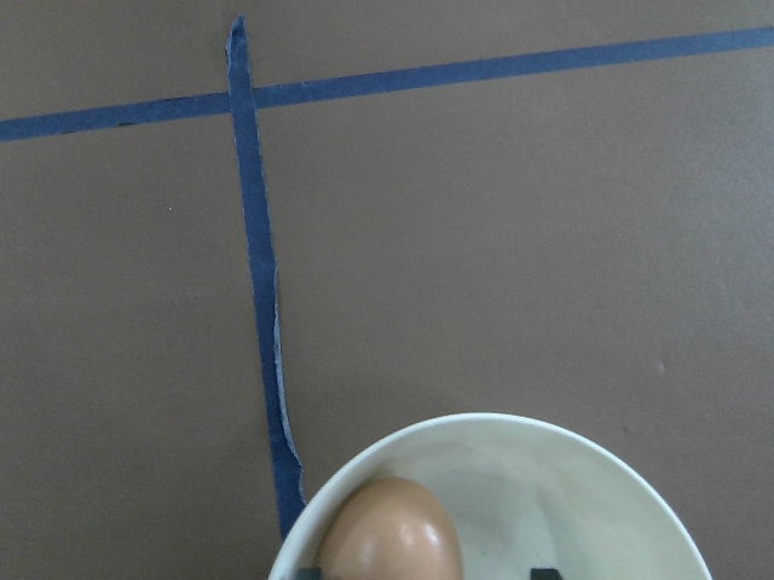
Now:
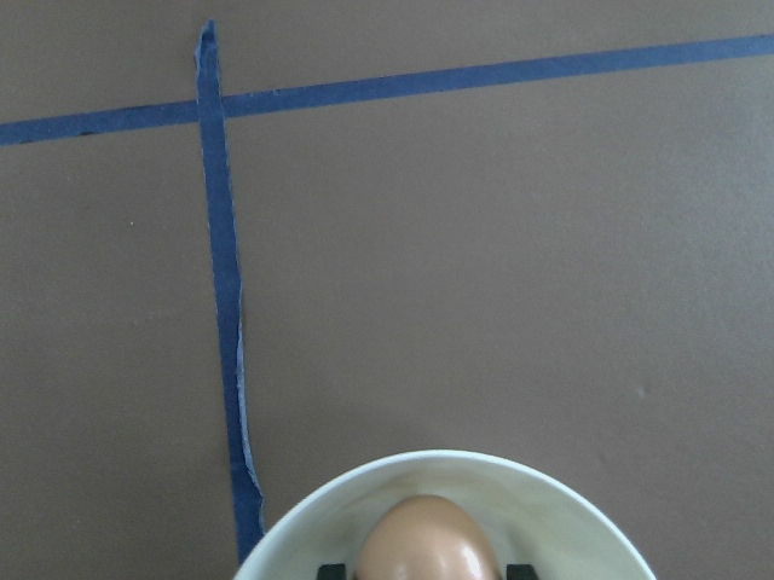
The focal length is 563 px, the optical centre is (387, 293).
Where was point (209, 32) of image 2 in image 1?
[239, 27]
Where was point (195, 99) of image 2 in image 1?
[227, 91]
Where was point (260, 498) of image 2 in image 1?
[299, 468]
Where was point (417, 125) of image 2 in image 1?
[441, 114]
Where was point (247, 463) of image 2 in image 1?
[286, 434]
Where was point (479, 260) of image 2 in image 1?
[503, 242]
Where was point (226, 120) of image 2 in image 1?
[258, 110]
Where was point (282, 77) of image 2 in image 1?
[311, 70]
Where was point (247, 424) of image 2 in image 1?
[284, 399]
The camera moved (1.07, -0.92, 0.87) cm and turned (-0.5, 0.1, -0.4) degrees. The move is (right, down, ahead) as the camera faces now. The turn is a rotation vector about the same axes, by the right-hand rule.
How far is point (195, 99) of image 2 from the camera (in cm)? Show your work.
Match in image 1: (227, 91)
Lens distortion: small
Corrected for the turn = (227, 91) rotated by (0.5, -0.1, 0.4) degrees = (227, 84)
Disparity in x = 227 - 195 = 32 px
Pixels from centre = 227 - 387 = -160 px
Depth = (focal length * move right - pixels from centre * move ahead) / disparity = (563 * 1.07 - (-160) * 0.87) / 32 = (602.41 - (-139.2)) / 32 = 741.61 / 32 = 23.2 cm
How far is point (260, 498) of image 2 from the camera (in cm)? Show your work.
Match in image 1: (299, 468)
Lens distortion: small
Corrected for the turn = (299, 468) rotated by (0.5, -0.1, 0.4) degrees = (297, 462)
Disparity in x = 297 - 260 = 37 px
Pixels from centre = 297 - 387 = -90 px
Depth = (focal length * move right - pixels from centre * move ahead) / disparity = (563 * 1.07 - (-90) * 0.87) / 37 = (602.41 - (-78.3)) / 37 = 680.71 / 37 = 18.4 cm
